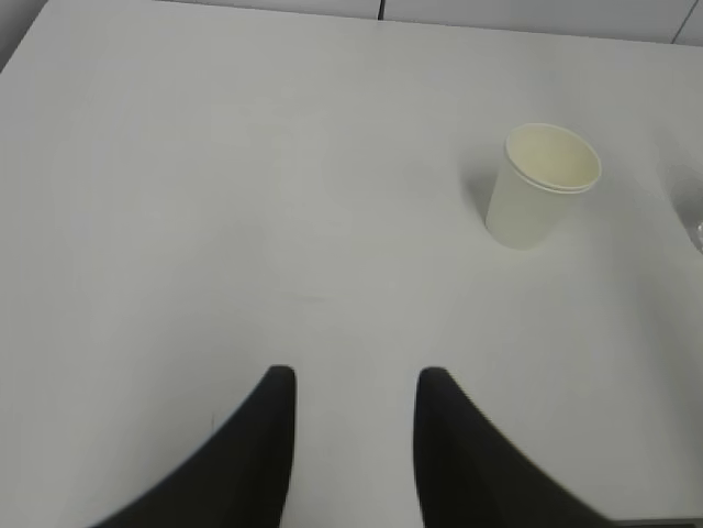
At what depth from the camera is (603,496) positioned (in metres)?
0.33

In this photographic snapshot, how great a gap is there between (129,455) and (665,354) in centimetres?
37.4

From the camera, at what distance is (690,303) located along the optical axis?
43.8 centimetres

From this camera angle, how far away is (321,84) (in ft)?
1.92

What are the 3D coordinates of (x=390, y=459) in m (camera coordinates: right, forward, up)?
(0.024, 0.333, -0.131)

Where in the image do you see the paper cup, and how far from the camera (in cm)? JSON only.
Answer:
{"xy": [540, 184], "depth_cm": 39.5}

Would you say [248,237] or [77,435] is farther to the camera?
[248,237]

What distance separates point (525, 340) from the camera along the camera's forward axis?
39.9cm

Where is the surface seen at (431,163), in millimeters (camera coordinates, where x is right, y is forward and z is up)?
(76, 518, 79)

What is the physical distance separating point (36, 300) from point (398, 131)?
349mm

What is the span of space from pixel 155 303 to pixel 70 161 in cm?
17.3

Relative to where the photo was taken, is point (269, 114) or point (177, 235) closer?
point (177, 235)

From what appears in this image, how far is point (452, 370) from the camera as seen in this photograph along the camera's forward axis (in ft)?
1.23

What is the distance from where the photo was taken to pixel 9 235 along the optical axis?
41.0cm

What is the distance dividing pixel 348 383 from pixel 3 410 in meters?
0.21

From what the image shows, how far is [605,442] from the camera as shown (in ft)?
1.16

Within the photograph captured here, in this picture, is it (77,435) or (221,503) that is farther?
(77,435)

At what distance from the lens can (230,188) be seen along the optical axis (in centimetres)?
46.7
